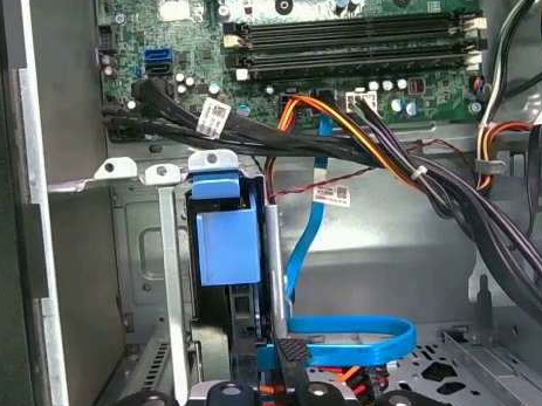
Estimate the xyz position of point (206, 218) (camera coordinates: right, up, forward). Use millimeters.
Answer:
(-23, -5, 164)

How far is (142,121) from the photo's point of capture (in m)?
0.247

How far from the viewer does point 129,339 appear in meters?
0.320

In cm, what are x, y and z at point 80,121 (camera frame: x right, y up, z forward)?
(-10.4, 4.5, 24.4)

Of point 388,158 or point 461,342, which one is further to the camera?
point 461,342

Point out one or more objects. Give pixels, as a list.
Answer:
- blue data cable (362,353)

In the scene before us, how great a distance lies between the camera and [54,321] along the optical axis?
0.508 feet

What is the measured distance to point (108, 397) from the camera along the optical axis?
0.247m

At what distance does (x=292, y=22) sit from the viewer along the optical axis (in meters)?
0.290

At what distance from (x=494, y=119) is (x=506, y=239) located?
113mm

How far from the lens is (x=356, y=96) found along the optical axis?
281 millimetres

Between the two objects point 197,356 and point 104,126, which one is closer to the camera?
point 197,356

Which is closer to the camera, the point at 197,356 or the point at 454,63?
the point at 197,356

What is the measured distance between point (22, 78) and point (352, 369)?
16.0 centimetres

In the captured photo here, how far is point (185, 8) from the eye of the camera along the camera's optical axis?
291 mm

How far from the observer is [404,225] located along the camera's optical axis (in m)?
0.333

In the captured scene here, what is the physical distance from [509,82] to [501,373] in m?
0.185

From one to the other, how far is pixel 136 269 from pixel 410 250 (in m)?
0.192
